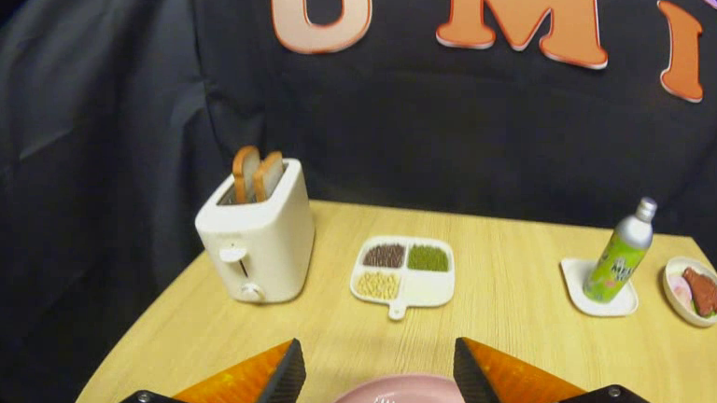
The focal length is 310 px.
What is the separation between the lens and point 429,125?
0.629 meters

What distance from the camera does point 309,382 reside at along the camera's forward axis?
0.303 meters

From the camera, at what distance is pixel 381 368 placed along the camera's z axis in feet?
1.044

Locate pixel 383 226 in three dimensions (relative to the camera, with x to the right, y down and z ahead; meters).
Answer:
(0.051, 0.059, 0.631)

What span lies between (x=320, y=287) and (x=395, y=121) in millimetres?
430

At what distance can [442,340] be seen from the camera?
0.347 m

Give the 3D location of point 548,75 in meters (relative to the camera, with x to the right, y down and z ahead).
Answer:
(0.363, -0.295, 0.468)

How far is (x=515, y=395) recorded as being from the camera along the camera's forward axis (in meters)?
0.076

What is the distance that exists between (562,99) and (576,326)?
1.580ft

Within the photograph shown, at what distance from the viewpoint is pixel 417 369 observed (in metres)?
0.310

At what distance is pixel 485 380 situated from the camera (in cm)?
9.2

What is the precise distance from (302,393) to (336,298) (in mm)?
180

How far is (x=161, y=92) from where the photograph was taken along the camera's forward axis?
64.6 centimetres

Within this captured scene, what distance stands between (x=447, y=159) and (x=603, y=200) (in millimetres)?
394

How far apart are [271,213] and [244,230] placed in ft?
0.137

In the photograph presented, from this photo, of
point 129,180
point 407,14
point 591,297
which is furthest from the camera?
point 129,180

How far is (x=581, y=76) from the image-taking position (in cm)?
43.6

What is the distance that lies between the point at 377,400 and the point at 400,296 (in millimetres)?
180

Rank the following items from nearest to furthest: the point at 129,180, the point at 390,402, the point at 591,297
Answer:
the point at 390,402 → the point at 591,297 → the point at 129,180

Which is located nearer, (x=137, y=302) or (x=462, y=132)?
(x=462, y=132)

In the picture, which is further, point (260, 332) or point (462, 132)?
point (462, 132)

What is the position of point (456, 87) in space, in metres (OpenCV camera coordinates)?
(0.193, -0.271, 0.562)
